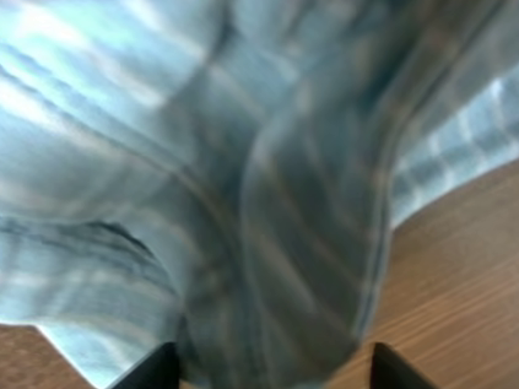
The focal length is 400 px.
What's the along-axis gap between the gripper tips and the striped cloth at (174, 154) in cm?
0.6 centimeters
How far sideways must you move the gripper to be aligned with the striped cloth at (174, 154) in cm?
left by 1.9 centimeters
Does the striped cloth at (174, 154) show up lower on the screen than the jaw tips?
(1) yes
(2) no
(2) no
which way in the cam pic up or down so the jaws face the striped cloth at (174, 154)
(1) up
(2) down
(1) up
